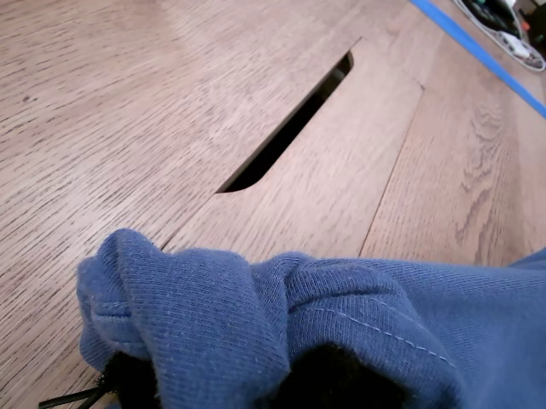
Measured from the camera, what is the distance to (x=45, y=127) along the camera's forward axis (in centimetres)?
13.4

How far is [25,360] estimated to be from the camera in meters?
0.095

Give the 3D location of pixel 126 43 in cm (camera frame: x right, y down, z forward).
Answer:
(-8.9, -9.7, 17.9)

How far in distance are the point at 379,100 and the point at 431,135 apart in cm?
6.1

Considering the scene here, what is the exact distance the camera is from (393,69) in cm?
32.1

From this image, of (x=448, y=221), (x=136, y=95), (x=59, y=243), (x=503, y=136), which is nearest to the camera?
(x=59, y=243)

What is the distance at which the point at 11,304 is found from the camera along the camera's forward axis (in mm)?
100

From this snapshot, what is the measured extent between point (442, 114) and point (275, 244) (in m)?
0.266

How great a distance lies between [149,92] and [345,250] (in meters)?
0.145

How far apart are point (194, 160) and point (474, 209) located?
233 millimetres

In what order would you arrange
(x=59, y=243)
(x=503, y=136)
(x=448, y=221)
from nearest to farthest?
(x=59, y=243) < (x=448, y=221) < (x=503, y=136)

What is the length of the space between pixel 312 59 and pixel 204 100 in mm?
127

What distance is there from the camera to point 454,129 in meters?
0.310

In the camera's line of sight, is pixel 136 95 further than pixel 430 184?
No

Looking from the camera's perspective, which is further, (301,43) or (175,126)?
(301,43)

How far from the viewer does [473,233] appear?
234 mm

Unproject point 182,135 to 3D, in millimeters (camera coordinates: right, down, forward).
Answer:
(-51, -38, 165)

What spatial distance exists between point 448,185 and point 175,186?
22.3 centimetres

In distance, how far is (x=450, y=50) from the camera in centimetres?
43.1

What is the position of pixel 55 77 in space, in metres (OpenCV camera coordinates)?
(-0.110, -0.063, 0.148)

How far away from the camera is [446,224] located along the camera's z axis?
0.738 feet

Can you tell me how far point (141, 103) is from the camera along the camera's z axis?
0.535 feet
